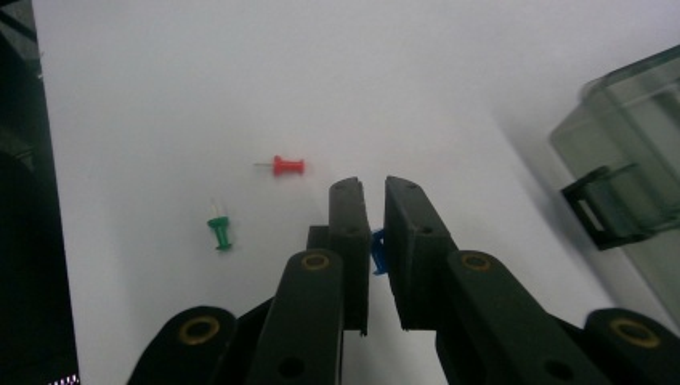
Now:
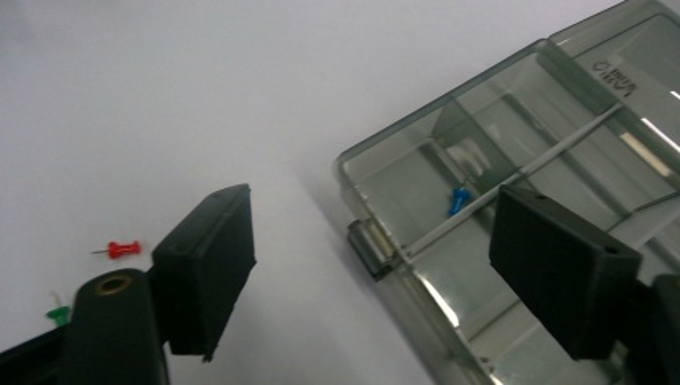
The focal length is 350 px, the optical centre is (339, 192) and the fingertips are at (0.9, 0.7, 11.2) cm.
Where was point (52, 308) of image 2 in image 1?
[213, 217]
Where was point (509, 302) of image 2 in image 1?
out of view
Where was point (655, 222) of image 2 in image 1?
out of view
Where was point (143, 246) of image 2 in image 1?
[308, 165]
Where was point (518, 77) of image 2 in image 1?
out of view
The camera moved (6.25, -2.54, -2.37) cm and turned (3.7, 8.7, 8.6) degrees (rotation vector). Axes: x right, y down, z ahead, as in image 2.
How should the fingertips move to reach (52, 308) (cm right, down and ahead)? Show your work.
Same point in image 1: (213, 217)
Lens distortion: small
Corrected for the turn = (213, 217) rotated by (-3.7, -8.7, -8.6) degrees = (155, 267)
Disparity in x = 155 - 52 = 103 px
Pixels from centre = 155 - 339 = -184 px
Depth = (focal length * move right - pixels from centre * move ahead) / disparity = (350 * 6.25 - (-184) * (-2.37)) / 103 = (2187.5 - 436.08) / 103 = 1751.42 / 103 = 17.0 cm
Right of the camera: about -14.1 cm
Down from the camera: about 5.7 cm
From the fingertips = (right, down, depth) - fingertips = (-14.1, 5.7, 17.0) - (0.9, 0.7, 11.2) = (-15.0, 5.0, 5.8) cm
If I closed now, would that point be between the fingertips? no
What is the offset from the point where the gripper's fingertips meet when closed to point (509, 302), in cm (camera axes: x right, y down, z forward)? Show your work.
Same point in image 1: out of view, so can't triangulate
Estimated depth: about 16.9 cm
Right of the camera = (x - centre x) * depth / focal length = (509 - 339) * 16.9 / 350 = 8.2 cm
Down from the camera = (y - centre y) * depth / focal length = (302 - 192) * 16.9 / 350 = 5.3 cm
From the fingertips = (right, down, depth) - fingertips = (8.2, 5.3, 16.9) - (0.9, 0.7, 11.2) = (7.3, 4.6, 5.7) cm
If I closed now, would that point be between the fingertips? no
